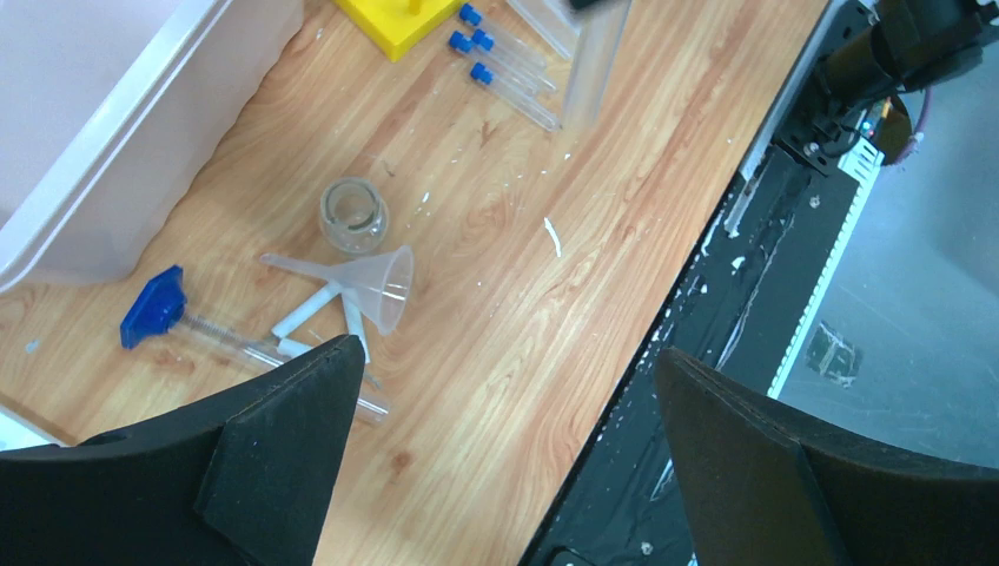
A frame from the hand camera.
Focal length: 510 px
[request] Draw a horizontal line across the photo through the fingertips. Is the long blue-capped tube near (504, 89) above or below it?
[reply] Above.
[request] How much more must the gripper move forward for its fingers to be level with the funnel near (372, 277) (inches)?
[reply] 6 in.
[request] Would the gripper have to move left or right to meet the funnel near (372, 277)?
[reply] Left.
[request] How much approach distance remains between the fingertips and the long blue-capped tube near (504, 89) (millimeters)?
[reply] 317 mm.
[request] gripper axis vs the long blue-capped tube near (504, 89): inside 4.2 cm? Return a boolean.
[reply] False
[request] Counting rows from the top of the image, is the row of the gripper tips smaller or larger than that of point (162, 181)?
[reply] Larger.
